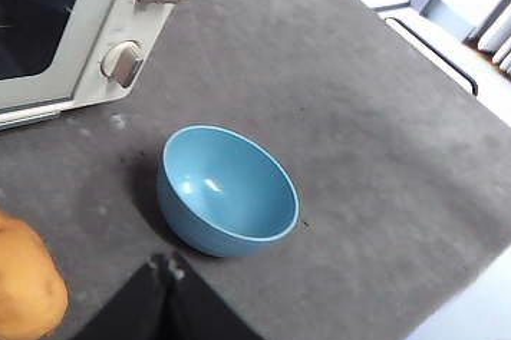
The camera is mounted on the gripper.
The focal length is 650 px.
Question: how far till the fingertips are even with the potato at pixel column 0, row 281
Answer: 21.5 cm

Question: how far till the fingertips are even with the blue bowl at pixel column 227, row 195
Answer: 40.5 cm

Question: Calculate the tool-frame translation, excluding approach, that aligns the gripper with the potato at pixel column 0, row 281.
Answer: left: 9.5 cm; down: 13.3 cm

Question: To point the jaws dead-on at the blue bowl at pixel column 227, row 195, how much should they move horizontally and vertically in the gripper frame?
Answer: right: 5.2 cm; down: 16.9 cm

